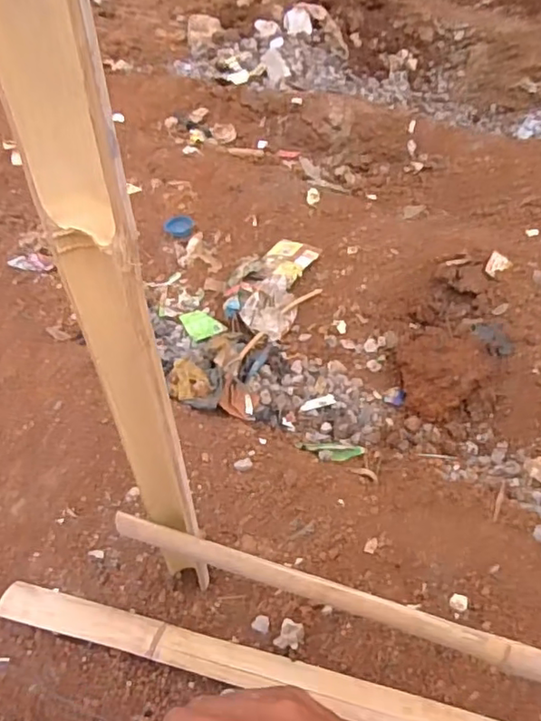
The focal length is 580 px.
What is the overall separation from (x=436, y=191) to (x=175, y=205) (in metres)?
0.663

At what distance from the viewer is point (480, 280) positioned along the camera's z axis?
4.191ft

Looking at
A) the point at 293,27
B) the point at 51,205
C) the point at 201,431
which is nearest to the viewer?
the point at 51,205

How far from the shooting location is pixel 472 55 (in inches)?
83.12

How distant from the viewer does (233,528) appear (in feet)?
2.710

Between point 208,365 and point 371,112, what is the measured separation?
3.217 feet

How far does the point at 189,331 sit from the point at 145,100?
1.036 metres

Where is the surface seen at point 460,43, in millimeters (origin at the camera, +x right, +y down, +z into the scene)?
(646, -1055, 2137)

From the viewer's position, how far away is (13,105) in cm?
32.5

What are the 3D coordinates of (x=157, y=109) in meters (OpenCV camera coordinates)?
(-0.347, -0.748, 1.886)

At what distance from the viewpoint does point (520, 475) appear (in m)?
0.990

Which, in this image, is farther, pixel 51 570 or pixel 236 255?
pixel 236 255

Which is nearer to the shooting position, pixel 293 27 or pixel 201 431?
pixel 201 431

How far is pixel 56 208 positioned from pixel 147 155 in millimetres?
1406

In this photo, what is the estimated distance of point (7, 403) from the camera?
3.338 ft

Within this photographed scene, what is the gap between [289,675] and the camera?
66.6 centimetres

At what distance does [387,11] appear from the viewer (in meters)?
2.178

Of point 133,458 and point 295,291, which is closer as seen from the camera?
point 133,458

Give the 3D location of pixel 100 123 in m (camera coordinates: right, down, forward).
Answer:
(-0.086, -0.117, 0.311)

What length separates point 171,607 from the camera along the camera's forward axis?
74.7cm

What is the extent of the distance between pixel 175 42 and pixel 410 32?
2.670 feet

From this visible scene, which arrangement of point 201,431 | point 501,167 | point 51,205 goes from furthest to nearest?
point 501,167 > point 201,431 > point 51,205

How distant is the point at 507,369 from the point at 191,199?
2.912 feet
